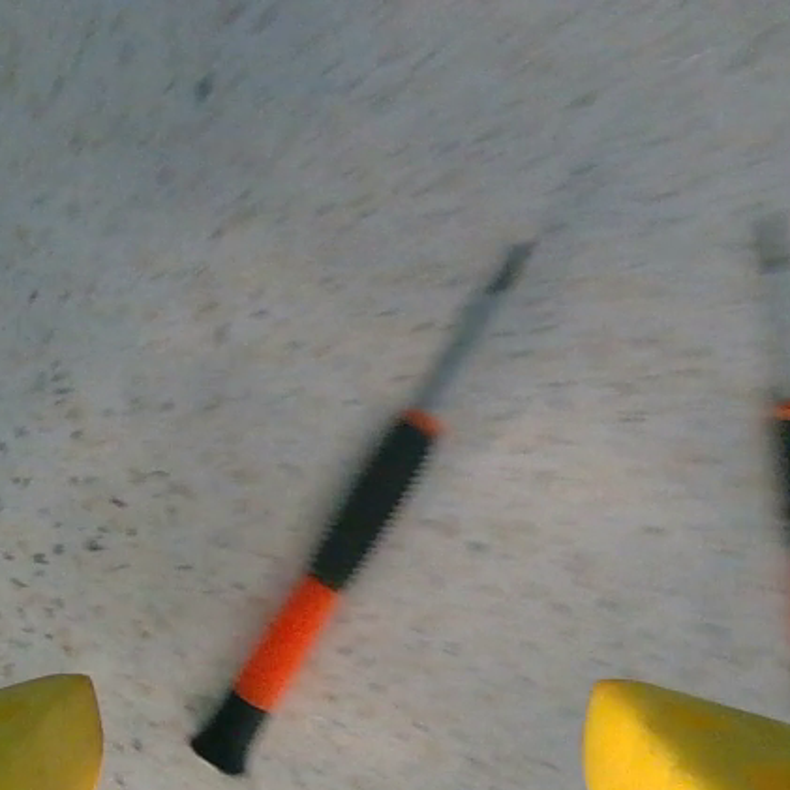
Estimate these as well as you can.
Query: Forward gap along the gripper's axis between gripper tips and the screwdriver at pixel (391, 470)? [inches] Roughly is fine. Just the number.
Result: 3
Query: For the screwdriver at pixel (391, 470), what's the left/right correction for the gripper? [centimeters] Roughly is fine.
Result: right by 1
